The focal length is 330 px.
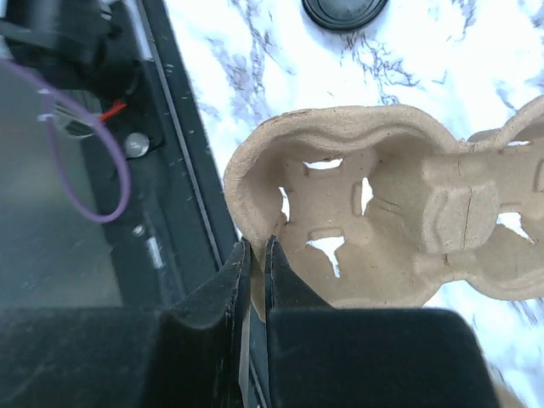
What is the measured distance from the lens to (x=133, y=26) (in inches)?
16.14

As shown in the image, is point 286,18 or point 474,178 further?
point 286,18

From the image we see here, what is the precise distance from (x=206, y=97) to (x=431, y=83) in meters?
0.242

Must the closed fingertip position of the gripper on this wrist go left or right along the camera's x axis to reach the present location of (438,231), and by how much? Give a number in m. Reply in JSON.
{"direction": "right", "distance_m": 0.084}

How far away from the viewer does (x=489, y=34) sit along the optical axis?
324mm

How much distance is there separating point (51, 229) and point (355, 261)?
1.328 feet

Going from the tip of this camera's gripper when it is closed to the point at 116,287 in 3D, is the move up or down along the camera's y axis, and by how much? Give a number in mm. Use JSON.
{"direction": "down", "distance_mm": 77}

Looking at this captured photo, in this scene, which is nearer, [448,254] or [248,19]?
[448,254]

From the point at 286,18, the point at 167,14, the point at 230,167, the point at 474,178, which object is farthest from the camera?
the point at 167,14

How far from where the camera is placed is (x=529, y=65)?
31.4 centimetres

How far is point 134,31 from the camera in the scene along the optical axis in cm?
40.9

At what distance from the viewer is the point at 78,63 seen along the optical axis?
30.1cm

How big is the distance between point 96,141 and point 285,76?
0.246 metres

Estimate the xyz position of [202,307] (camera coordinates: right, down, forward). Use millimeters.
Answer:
(-17, 24, 78)

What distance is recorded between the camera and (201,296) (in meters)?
0.087

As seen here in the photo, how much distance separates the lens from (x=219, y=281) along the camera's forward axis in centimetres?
9.8

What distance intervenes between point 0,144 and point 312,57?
42.5 cm

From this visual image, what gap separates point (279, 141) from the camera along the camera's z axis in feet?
0.386

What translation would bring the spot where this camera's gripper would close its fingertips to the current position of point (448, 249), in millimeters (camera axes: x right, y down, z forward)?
(92, 2, 15)

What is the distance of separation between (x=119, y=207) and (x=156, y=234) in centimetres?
5.1

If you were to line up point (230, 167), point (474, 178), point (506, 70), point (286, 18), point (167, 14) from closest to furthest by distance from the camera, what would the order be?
point (230, 167), point (474, 178), point (506, 70), point (286, 18), point (167, 14)

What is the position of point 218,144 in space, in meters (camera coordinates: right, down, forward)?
(-0.064, -0.069, 0.380)

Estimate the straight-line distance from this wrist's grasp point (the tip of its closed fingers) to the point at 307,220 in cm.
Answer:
4.0

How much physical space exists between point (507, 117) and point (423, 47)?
107 millimetres

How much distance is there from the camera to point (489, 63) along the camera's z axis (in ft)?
1.058

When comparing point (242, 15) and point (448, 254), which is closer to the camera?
point (448, 254)

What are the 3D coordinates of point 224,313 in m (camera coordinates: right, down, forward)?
(-0.011, 0.024, 0.073)
